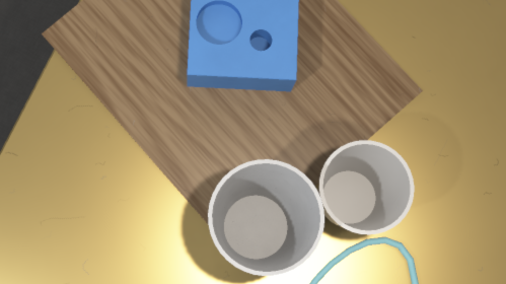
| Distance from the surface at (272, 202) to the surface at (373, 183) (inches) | 3.5 |
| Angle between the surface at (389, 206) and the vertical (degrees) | 9 |
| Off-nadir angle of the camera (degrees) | 11 |
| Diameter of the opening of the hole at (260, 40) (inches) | 0.7 |
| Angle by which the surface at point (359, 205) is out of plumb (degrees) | 90 |
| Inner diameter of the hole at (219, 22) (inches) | 1.5 |
